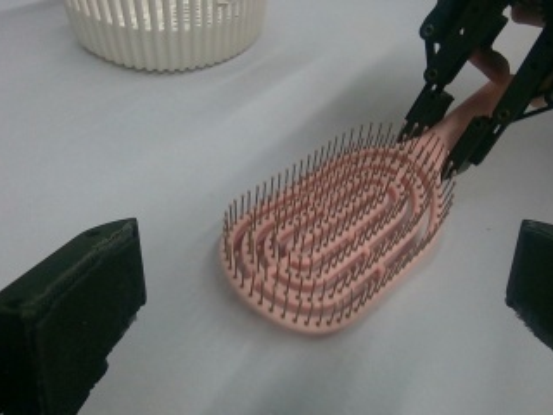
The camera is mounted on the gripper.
Estimate the camera's range to pixel (294, 111).
A: 15.8 cm B: 25.7 cm
B

Depth of pixel (249, 350) from the viewer?
A: 27.8 cm B: 15.0 cm C: 51.4 cm D: 8.1 cm
B

From where this photo was taken, how far away is pixel (344, 223)?
A: 12.2 cm B: 17.2 cm
B

